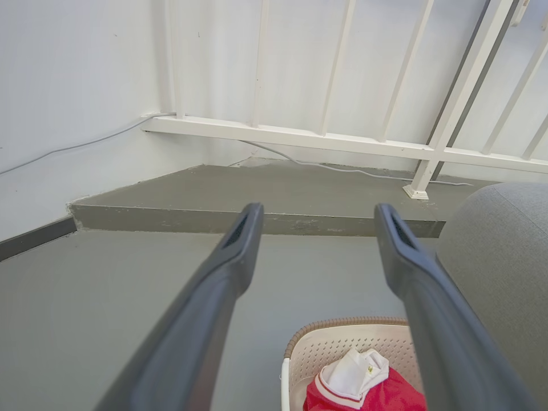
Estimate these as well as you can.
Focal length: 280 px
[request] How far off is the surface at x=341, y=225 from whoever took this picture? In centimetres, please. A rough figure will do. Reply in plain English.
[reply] Measured from the camera, the surface at x=341, y=225 is 78 centimetres away.
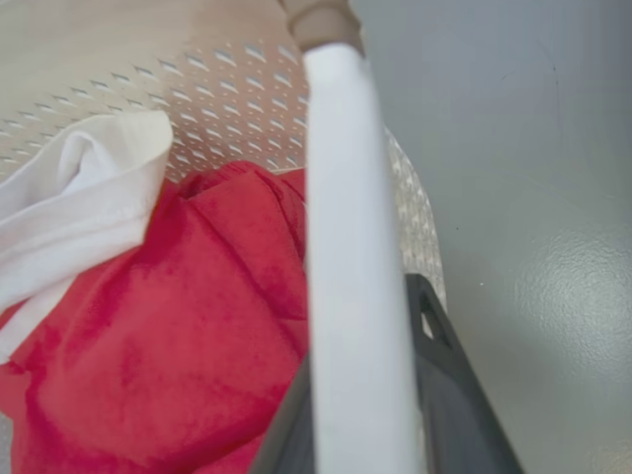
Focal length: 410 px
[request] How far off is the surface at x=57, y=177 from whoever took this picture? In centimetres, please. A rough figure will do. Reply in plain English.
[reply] Measured from the camera, the surface at x=57, y=177 is 16 centimetres away.
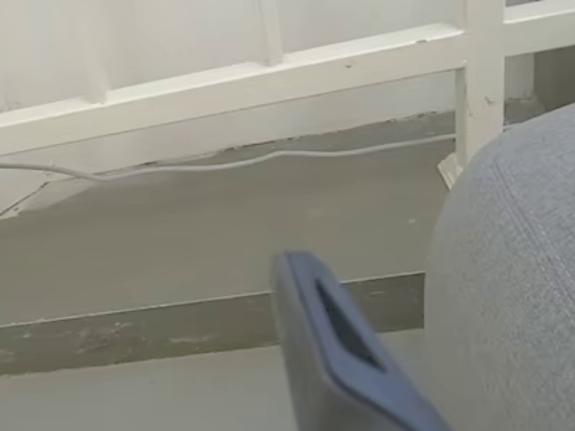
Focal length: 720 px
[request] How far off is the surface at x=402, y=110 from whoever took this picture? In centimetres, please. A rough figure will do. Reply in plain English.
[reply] Measured from the camera, the surface at x=402, y=110 is 97 centimetres away.
